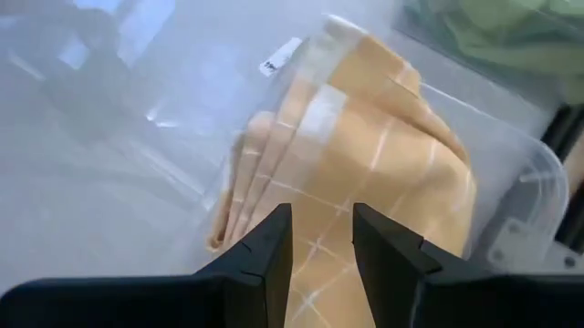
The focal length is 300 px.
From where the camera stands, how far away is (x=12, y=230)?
364mm

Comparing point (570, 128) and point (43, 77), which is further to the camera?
point (43, 77)

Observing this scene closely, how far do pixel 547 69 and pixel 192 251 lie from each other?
405 millimetres

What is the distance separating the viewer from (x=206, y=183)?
0.348 m

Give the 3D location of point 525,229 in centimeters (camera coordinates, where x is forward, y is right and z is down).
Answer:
(29.1, 22.6, 6.3)

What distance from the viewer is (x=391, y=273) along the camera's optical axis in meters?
0.073

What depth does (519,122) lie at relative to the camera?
32.1 centimetres

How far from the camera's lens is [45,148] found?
0.373 metres

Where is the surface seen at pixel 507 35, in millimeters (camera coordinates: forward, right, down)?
(259, 186, -114)

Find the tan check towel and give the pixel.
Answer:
[366,137]

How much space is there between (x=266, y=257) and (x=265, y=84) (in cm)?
31.5

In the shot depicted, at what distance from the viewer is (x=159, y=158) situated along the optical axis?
0.358 meters

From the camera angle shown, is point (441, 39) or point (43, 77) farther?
point (43, 77)

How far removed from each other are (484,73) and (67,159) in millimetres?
508

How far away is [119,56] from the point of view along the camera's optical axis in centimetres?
37.9

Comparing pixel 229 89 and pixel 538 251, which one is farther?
pixel 229 89

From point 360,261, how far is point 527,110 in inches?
13.35

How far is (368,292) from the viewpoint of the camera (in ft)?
0.286
